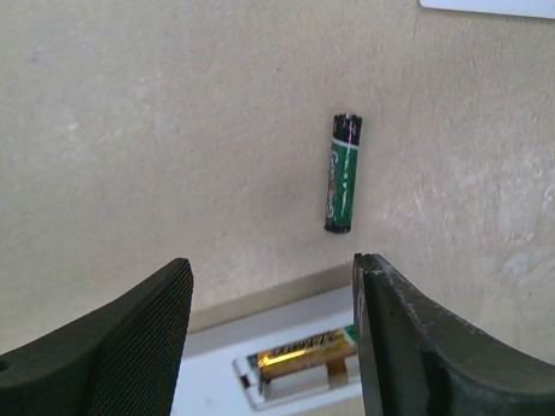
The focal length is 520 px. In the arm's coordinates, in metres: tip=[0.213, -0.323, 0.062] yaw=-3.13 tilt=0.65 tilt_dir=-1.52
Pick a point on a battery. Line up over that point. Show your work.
Battery: pixel (345, 121)
Going straight down, the gripper lands at: (287, 216)
Error right in the picture ~ 0.020 m
Error up in the picture ~ 0.037 m
Picture right, in the arm's axes = (cos(yaw), sin(yaw)) = (cos(-3.13), sin(-3.13)) = (-1.000, -0.012)
Picture up, in the arm's axes = (-sin(yaw), cos(yaw)) = (0.012, -1.000)
Move = error right * picture right + error up * picture up = 0.020 * (-1.000, -0.012) + 0.037 * (0.012, -1.000) = (-0.020, -0.037) m
Target = tip + move = (0.213, -0.323) + (-0.020, -0.037) = (0.193, -0.360) m
Length of the move = sqrt((-0.020)**2 + (-0.037)**2) = 0.042 m
Already lined up (within 0.02 m)? 0.042 >= 0.02, so no
